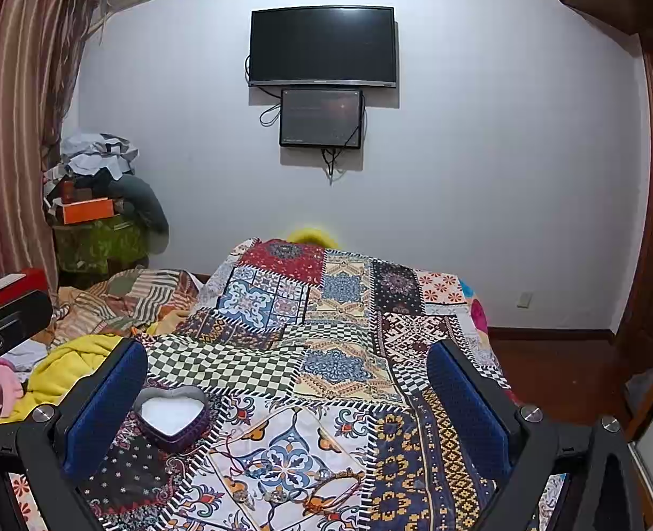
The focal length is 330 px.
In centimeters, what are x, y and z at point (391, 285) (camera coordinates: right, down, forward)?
(18.3, 5.5, 91.6)

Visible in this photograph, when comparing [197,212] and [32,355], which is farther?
[197,212]

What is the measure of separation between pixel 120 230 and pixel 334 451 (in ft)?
5.455

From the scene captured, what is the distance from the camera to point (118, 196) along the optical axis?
145.7cm

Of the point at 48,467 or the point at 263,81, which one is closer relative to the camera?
the point at 48,467

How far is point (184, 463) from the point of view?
0.310 m

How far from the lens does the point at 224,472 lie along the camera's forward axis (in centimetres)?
31.2

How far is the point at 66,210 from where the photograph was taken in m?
1.240

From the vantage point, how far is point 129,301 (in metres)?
1.044

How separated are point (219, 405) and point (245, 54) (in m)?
1.676

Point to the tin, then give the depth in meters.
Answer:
(173, 417), 0.352 meters

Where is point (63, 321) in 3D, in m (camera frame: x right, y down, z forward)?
(-0.787, 0.184, 0.760)

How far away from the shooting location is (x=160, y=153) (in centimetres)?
165.6

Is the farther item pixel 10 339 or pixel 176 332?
pixel 176 332

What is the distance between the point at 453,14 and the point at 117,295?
2036mm

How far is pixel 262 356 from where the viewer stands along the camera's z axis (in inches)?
20.31

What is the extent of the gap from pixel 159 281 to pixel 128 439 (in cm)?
94.5

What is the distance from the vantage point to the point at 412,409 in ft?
1.387
